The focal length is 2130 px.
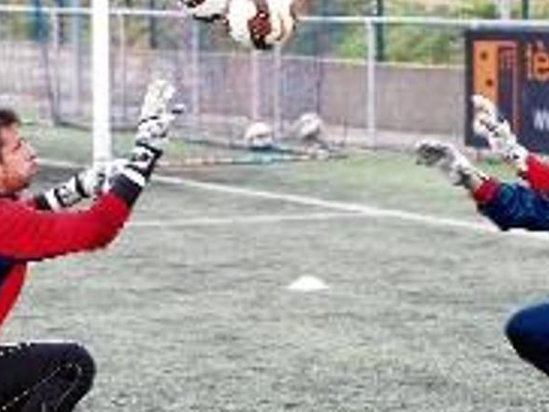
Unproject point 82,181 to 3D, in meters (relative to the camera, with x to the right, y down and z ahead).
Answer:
(-0.68, -0.09, 7.48)

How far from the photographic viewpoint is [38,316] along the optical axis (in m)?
11.5

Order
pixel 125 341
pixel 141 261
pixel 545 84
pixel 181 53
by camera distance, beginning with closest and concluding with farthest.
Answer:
1. pixel 125 341
2. pixel 141 261
3. pixel 545 84
4. pixel 181 53

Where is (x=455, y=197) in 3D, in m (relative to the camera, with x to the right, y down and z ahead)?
(1.50, -0.07, 17.65)

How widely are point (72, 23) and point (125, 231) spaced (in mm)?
11413

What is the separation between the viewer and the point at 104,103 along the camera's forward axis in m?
18.0

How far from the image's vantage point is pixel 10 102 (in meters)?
28.4

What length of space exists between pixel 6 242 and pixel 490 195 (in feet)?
5.65

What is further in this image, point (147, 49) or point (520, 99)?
point (147, 49)

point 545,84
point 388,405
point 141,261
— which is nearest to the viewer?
point 388,405

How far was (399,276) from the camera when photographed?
1289 cm

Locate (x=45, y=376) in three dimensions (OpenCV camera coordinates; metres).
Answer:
(-0.75, 0.56, 7.02)

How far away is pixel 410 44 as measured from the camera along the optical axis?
2358 centimetres

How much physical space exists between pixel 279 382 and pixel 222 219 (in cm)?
676

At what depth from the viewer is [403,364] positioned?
9.88 metres

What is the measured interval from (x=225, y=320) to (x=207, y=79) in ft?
41.9

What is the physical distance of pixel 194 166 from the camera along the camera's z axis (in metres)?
20.6

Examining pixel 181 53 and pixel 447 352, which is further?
pixel 181 53

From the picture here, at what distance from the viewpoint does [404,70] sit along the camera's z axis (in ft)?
76.2

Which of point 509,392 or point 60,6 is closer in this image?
point 509,392

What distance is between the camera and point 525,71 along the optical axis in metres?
20.1

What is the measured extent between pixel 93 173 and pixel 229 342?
322cm

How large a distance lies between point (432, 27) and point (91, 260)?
9.44 metres
